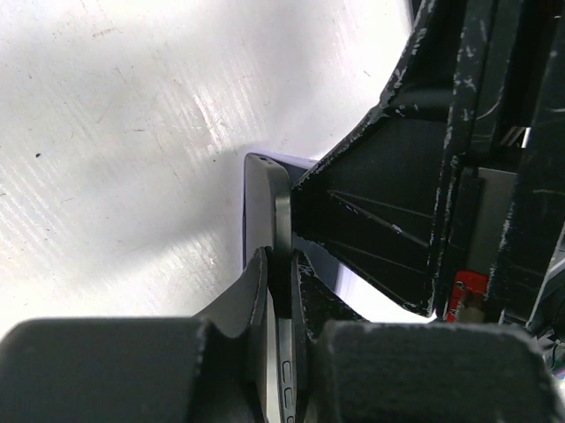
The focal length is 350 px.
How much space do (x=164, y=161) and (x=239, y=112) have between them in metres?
0.04

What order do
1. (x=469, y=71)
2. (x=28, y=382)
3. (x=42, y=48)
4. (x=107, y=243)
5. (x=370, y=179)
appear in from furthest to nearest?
(x=107, y=243)
(x=42, y=48)
(x=370, y=179)
(x=469, y=71)
(x=28, y=382)

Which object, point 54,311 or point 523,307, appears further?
point 54,311

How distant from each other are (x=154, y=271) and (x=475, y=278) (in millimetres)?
141

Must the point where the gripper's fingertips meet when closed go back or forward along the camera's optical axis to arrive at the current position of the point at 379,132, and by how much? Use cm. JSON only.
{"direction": "back", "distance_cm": 5.6}

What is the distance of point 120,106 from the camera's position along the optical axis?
14.3 centimetres

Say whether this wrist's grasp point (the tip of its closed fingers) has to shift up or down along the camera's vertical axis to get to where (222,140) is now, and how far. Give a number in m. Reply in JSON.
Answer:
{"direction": "up", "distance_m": 0.052}

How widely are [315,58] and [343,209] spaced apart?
83 millimetres

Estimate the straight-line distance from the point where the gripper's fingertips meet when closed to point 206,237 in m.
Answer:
0.04

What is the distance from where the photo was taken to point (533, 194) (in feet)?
0.21

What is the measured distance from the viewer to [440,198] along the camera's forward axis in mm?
78

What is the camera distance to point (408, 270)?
0.326ft

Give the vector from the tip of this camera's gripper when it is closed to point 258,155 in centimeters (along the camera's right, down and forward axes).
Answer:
(-1.0, -4.5, 0.7)

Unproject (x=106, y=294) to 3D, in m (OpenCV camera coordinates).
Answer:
(-0.086, 0.038, 0.167)

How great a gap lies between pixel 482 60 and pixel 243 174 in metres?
0.12

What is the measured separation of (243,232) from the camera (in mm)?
176

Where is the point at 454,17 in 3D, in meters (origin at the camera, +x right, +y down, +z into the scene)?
(0.034, -0.040, 0.068)

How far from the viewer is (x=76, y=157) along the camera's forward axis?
14.4cm

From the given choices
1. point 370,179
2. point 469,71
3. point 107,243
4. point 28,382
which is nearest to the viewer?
point 28,382

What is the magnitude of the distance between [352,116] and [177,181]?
3.59 inches

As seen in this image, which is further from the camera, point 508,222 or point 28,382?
point 508,222

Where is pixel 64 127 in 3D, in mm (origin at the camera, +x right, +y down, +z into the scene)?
(-89, -36, 139)

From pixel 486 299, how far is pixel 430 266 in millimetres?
15

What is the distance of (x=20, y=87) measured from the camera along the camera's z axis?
131 millimetres

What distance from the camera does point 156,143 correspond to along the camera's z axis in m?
0.15

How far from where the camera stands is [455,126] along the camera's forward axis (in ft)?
0.23

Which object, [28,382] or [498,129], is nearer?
[28,382]
